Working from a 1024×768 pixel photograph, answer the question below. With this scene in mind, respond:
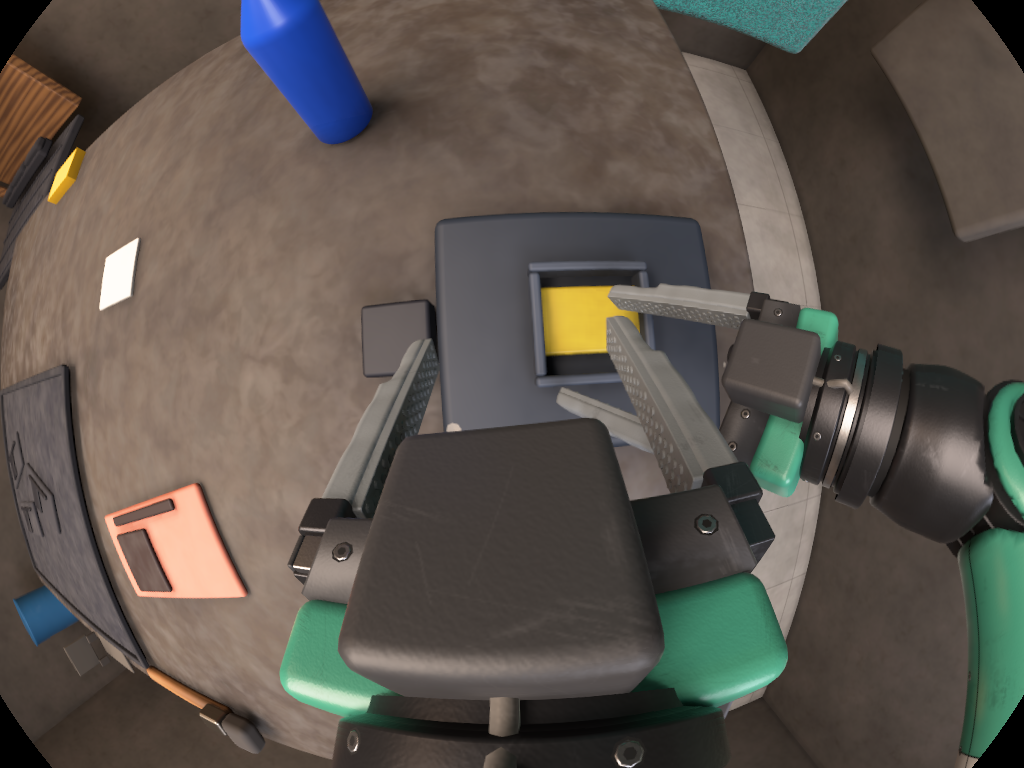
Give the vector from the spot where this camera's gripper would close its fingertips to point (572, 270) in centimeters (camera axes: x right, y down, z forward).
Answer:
(4.1, -6.4, 8.6)

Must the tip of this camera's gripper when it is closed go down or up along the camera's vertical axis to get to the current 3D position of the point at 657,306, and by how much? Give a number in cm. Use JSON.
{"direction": "up", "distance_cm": 2.8}

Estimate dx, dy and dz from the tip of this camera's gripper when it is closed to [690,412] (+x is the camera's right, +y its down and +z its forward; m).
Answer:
(0.047, 0.027, -0.073)

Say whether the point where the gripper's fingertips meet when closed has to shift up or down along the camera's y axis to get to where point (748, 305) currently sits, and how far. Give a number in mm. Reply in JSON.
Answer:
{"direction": "up", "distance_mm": 21}

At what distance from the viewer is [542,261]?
0.896ft

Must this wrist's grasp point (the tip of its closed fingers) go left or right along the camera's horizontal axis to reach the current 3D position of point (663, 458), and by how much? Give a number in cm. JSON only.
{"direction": "right", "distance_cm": 4.0}

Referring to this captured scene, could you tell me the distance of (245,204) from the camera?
0.299 metres

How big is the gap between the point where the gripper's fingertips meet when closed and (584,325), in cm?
11.2

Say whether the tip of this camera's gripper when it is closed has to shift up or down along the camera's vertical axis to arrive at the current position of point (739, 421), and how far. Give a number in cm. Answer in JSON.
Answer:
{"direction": "down", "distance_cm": 3.5}

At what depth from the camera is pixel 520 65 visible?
0.299 meters

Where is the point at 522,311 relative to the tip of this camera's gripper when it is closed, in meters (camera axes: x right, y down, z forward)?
(0.004, -0.036, 0.106)

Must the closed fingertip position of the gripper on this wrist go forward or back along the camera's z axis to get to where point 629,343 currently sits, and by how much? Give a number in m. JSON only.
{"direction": "back", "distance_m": 0.032}

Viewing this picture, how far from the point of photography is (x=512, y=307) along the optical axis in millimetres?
273

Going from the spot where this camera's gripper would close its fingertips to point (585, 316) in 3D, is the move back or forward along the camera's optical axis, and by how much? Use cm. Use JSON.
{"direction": "forward", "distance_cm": 9.7}

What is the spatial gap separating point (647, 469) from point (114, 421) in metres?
0.720

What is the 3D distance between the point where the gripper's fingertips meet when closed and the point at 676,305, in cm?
9.8

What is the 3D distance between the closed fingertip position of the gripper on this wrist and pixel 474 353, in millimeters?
111

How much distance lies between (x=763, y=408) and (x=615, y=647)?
0.133 m

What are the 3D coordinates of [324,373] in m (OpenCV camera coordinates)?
(-0.174, -0.010, 0.304)

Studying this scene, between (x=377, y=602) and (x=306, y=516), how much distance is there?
0.061 metres
